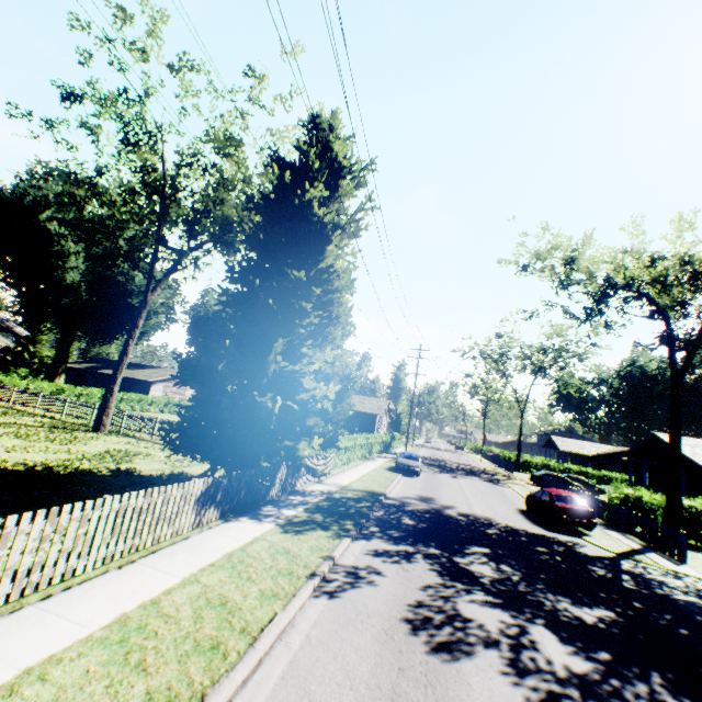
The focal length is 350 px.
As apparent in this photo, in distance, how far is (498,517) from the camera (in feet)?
56.5

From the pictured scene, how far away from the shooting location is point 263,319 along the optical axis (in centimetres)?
1254

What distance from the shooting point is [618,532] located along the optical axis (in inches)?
722

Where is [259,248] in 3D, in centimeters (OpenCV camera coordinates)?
(-355, -398, 1361)

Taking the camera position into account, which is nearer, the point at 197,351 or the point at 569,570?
the point at 569,570

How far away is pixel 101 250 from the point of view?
38.5m

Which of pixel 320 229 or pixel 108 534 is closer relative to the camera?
pixel 108 534

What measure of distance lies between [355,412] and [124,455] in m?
31.0

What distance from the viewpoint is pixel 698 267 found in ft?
62.5

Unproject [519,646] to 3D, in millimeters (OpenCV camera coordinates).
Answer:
(3022, 5306, 6301)

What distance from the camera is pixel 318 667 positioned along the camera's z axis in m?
4.93

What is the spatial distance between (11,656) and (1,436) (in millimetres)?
15855

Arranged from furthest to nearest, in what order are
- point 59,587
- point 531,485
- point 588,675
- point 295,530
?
point 531,485 > point 295,530 > point 588,675 > point 59,587

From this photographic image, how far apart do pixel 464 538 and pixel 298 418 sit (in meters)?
7.36

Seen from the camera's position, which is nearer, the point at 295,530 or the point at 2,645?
the point at 2,645

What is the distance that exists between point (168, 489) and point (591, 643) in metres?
9.19

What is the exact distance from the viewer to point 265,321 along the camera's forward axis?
12.6m

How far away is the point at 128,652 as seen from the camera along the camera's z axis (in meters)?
4.43

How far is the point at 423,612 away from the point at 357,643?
6.33ft

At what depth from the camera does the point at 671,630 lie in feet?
26.5

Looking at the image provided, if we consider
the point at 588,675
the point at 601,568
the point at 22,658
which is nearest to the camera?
the point at 22,658

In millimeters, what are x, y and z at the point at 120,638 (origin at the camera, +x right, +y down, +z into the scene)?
(-3045, 3797, 4629)

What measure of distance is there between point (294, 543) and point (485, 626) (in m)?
4.60
